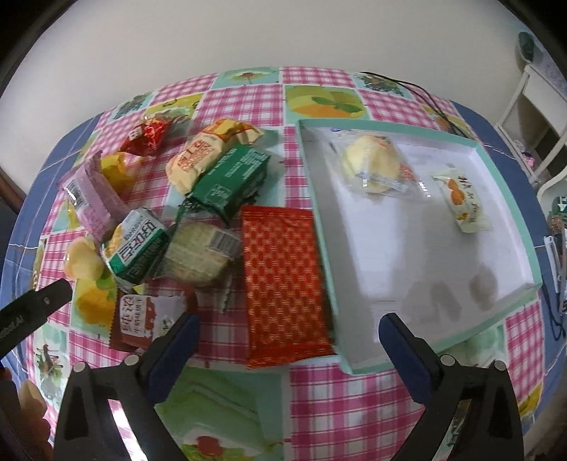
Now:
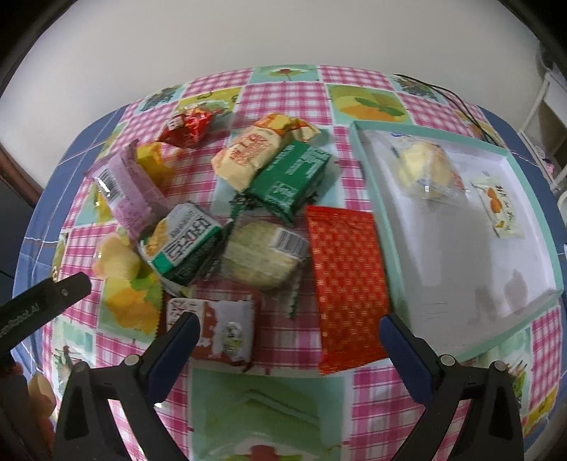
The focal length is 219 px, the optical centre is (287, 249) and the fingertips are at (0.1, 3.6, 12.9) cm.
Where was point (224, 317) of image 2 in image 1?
[161, 311]
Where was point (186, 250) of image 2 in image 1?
[135, 251]
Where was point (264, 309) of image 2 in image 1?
[200, 305]
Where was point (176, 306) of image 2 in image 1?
[126, 301]
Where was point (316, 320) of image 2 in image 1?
[246, 316]
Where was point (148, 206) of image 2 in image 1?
[107, 212]
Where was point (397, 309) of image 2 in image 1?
[333, 306]
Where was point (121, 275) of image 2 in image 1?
[87, 276]
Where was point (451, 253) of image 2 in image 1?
[401, 248]
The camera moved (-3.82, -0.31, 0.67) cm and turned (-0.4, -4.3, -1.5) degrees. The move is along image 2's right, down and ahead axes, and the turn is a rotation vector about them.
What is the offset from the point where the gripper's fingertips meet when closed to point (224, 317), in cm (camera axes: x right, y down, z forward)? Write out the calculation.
Match in image 1: (161, 311)
Lens distortion: too large to triangulate
Depth by eye ≈ 12.5 cm
Right of the camera ≈ -3.8 cm
Down from the camera ≈ 4.2 cm
Offset = (right, down, depth) - fingertips = (-3.8, 4.2, 12.5) - (0.1, 3.6, 12.9) = (-3.9, 0.6, -0.4) cm
Between the fingers? maybe
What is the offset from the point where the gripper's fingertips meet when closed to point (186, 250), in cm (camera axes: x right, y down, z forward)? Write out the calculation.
Match in image 1: (135, 251)
Lens distortion: too large to triangulate
Depth by eye ≈ 14.9 cm
Right of the camera ≈ -7.4 cm
Down from the camera ≈ 0.1 cm
Offset = (right, down, depth) - fingertips = (-7.4, 0.1, 14.9) - (0.1, 3.6, 12.9) = (-7.5, -3.5, 2.0) cm
Between the fingers? no
